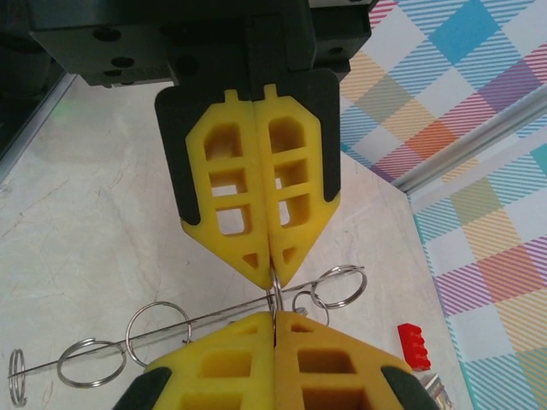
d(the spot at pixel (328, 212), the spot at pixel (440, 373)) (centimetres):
56.6
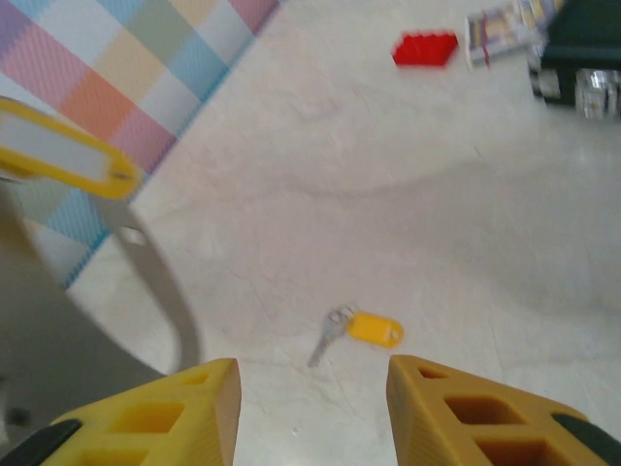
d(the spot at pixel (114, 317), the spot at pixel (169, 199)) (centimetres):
19.3
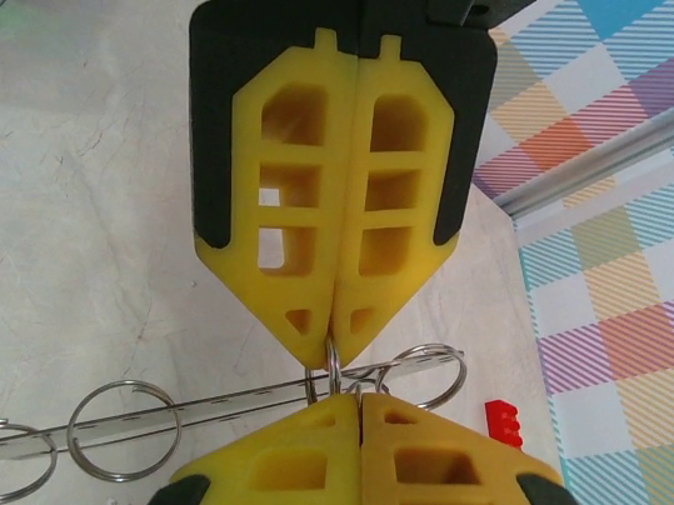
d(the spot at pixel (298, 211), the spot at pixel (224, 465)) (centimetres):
4.3
